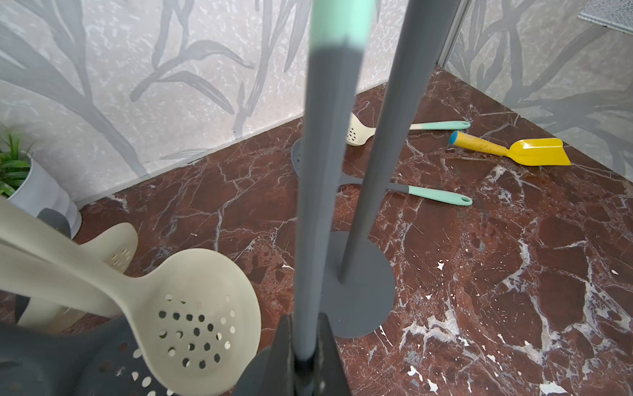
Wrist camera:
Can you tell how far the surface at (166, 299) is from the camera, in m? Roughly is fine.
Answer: Somewhere near 0.18 m.
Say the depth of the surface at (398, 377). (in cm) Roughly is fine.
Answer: I'd say 29 cm.
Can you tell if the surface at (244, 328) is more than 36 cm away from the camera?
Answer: No.
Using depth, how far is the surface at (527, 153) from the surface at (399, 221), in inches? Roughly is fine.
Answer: 11 in or so.
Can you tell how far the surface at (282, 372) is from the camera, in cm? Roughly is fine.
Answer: Its depth is about 7 cm.
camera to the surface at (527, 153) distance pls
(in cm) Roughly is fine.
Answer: 46 cm.
